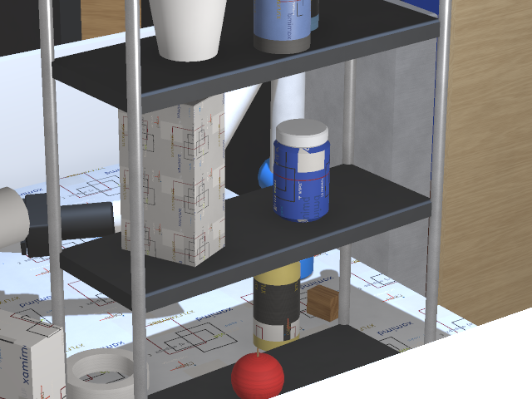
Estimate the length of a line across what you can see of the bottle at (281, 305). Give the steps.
Real size ≈ 5.8 cm
Opposite edges: (252, 305), (299, 306)
Size in the image = √((299 - 252)² + (306 - 305)²) = 47 px
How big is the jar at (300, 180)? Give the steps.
Real size ≈ 11.7 cm
Opposite edges: (300, 222), (302, 119)
Size in the image = √((302 - 300)² + (222 - 119)²) = 103 px
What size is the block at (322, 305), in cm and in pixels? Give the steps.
Real size ≈ 4.3 cm
Opposite edges: (322, 286), (322, 318)
Size in the image = 318 - 286 = 32 px
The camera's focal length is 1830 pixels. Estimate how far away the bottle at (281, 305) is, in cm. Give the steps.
Depth = focal length · real size / size in the image = 1830 · 5.8 / 47 = 225.8 cm
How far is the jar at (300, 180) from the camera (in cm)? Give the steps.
Depth = focal length · real size / size in the image = 1830 · 11.7 / 103 = 207.9 cm
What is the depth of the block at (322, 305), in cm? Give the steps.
Depth = focal length · real size / size in the image = 1830 · 4.3 / 32 = 245.9 cm
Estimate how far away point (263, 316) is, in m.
2.28
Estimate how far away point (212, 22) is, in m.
1.90
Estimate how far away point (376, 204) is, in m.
2.13
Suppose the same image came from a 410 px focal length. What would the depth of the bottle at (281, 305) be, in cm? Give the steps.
Depth = focal length · real size / size in the image = 410 · 5.8 / 47 = 50.6 cm
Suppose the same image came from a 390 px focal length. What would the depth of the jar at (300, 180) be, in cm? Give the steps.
Depth = focal length · real size / size in the image = 390 · 11.7 / 103 = 44.3 cm
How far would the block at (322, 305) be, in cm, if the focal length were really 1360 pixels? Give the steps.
Depth = focal length · real size / size in the image = 1360 · 4.3 / 32 = 182.8 cm
